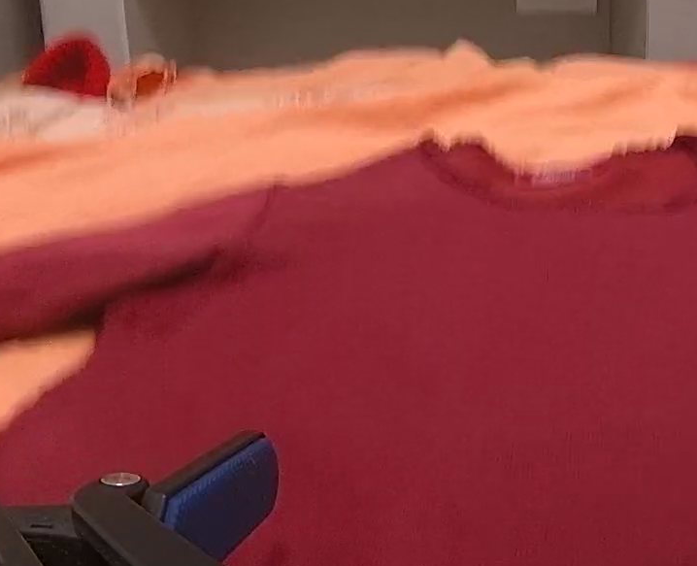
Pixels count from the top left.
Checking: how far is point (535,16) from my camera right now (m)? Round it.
2.00
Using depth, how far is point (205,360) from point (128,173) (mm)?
261
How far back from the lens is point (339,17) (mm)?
2104
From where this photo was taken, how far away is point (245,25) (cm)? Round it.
215
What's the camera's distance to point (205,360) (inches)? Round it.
11
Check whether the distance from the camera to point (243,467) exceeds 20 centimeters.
No
